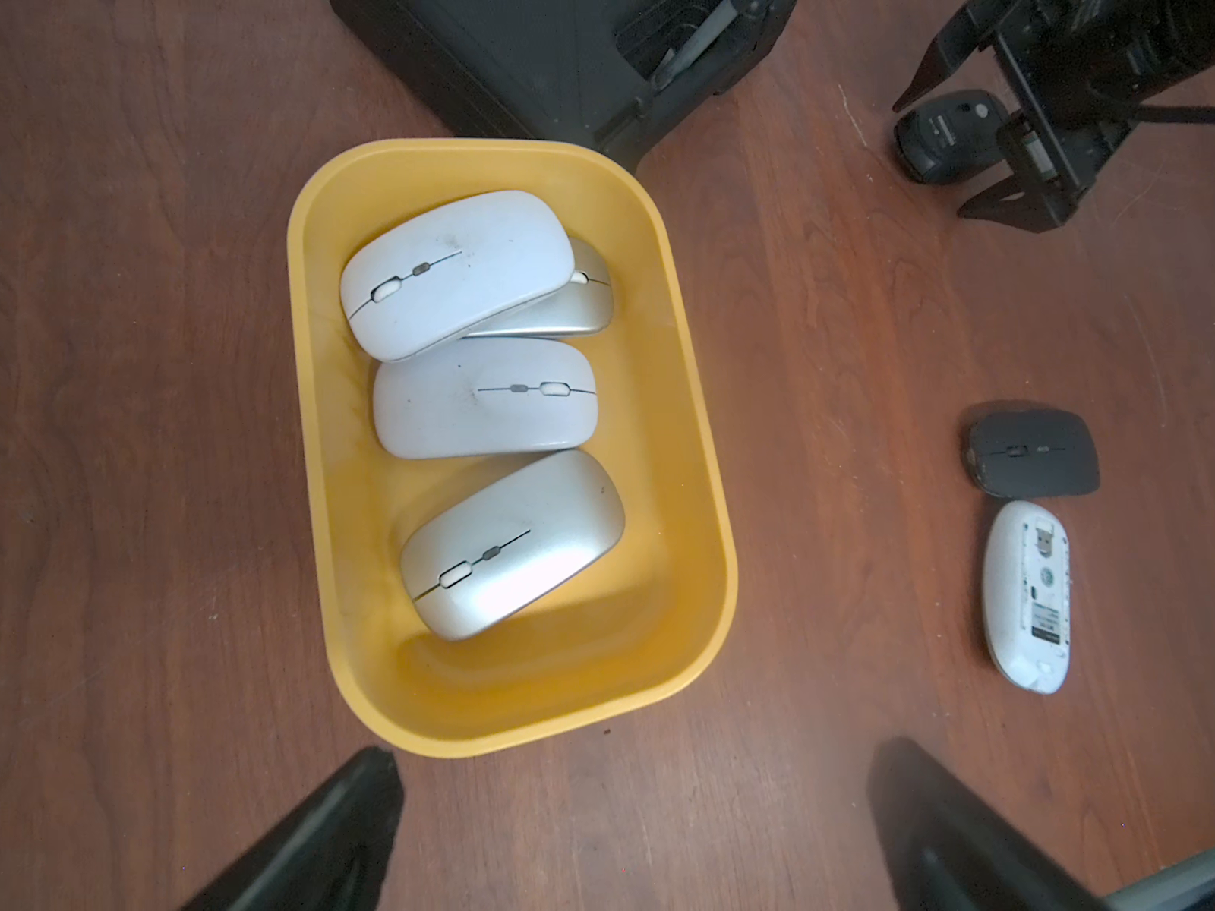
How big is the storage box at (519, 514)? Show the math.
Real span ≈ 24.6 cm
Opposite edges: (470, 139), (548, 735)
Span in pixels = √((548 − 470)² + (735 − 139)²) = 601 px
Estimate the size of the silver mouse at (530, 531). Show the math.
Real span ≈ 10.8 cm
Opposite edges: (413, 601), (612, 484)
Span in pixels = √((612 − 413)² + (601 − 484)²) = 231 px
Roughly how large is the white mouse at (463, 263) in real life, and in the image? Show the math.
Real span ≈ 10.8 cm
Opposite edges: (348, 319), (557, 219)
Span in pixels = √((557 − 348)² + (319 − 219)²) = 232 px
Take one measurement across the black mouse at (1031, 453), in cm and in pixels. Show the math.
Real span ≈ 5.8 cm
Opposite edges: (1028, 410), (1034, 497)
Span in pixels = √((1034 − 1028)² + (497 − 410)²) = 87 px
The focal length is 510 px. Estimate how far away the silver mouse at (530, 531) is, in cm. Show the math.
Distance = focal length × real span / span in pixels = 510 × 10.8 / 231 = 23.8 cm
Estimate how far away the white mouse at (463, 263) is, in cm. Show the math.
Distance = focal length × real span / span in pixels = 510 × 10.8 / 232 = 23.7 cm
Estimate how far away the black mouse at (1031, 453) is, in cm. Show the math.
Distance = focal length × real span / span in pixels = 510 × 5.8 / 87 = 34.0 cm
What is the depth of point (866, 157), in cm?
39.0
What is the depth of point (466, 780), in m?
0.246
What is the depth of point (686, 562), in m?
0.263
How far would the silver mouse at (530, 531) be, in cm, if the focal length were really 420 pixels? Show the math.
Distance = focal length × real span / span in pixels = 420 × 10.8 / 231 = 19.6 cm
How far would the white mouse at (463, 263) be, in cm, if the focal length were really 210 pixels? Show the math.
Distance = focal length × real span / span in pixels = 210 × 10.8 / 232 = 9.8 cm
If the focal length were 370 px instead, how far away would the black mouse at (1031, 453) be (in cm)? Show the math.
Distance = focal length × real span / span in pixels = 370 × 5.8 / 87 = 24.7 cm
